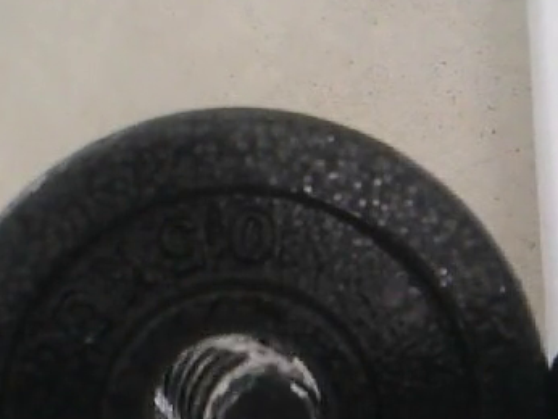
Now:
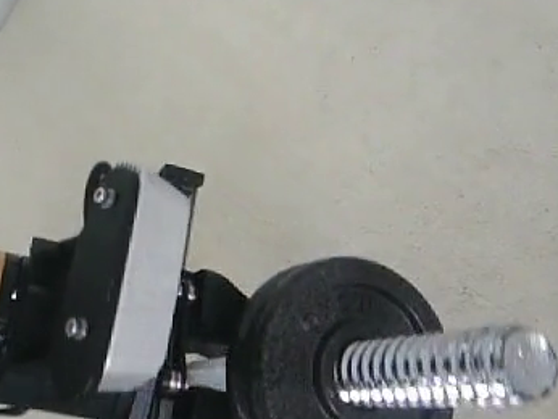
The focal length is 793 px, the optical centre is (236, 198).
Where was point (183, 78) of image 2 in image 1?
out of view
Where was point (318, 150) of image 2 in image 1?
[203, 35]
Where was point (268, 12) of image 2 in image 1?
out of view
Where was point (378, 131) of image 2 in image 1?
out of view
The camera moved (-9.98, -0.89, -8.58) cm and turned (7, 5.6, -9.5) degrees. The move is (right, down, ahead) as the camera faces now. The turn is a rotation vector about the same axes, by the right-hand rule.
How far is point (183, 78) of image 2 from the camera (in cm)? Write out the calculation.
Match in image 1: out of view, so can't triangulate
Depth by eye ≈ 63.4 cm
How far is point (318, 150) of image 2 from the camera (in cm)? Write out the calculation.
Match in image 1: (203, 35)
Lens distortion: small
Without the rotation = (203, 35) rotated by (-7, -5.6, 9.5) degrees = (146, 123)
Disparity in x = 146 - 318 = -172 px
Pixels from centre = 146 - 236 = -90 px
Depth = (focal length · move right - pixels from centre · move ahead) / disparity = (793 · (-9.98) - (-90) · (-8.58)) / (-172) = (-7914.14 - 772.2) / (-172) = -8686.34 / (-172) = 50.5 cm
